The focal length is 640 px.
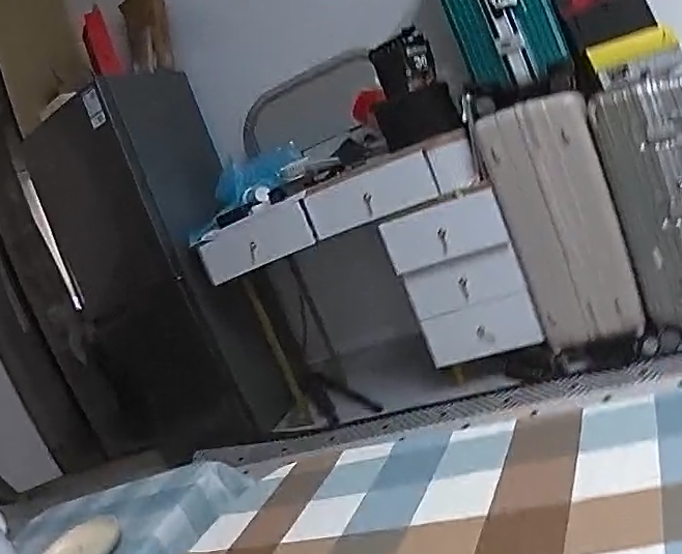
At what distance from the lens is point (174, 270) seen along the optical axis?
2282 mm

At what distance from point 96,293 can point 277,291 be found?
0.759m

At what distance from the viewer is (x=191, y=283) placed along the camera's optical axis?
2315 mm

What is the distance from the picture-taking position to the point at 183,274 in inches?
90.45

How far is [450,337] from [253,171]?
3.218 ft

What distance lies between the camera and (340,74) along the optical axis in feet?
7.720

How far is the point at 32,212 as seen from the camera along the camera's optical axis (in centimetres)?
262.9

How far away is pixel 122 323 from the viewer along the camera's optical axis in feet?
8.192

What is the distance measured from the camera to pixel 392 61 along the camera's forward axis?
1858 mm

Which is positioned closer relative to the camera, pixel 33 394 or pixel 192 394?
pixel 192 394

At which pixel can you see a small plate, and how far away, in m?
[76, 553], 0.953 m

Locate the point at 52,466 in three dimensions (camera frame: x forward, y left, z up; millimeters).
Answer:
(3125, 1609, -920)

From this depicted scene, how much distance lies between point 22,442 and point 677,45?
3.475m

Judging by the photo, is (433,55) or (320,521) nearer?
(320,521)

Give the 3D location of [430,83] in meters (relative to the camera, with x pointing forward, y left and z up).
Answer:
(1.850, -0.245, 0.592)

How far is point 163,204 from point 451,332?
115.1cm

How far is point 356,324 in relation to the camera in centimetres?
261.4

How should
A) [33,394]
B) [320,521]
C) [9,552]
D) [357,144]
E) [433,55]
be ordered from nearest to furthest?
[320,521] < [9,552] < [433,55] < [357,144] < [33,394]
